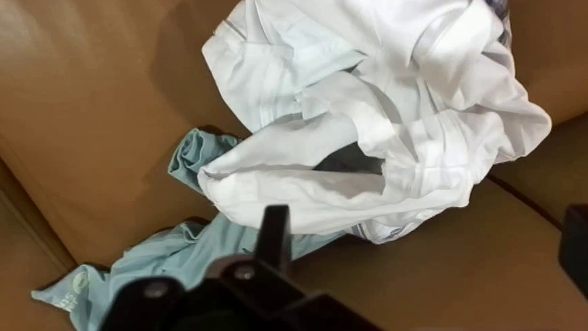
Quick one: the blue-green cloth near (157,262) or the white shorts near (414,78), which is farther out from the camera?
the blue-green cloth
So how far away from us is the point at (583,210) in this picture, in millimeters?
144 millimeters
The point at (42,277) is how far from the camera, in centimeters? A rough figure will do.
59 centimeters
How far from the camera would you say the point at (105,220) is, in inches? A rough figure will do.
23 inches
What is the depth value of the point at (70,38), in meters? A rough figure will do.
0.49 meters
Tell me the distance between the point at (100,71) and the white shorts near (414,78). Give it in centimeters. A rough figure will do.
31 centimeters
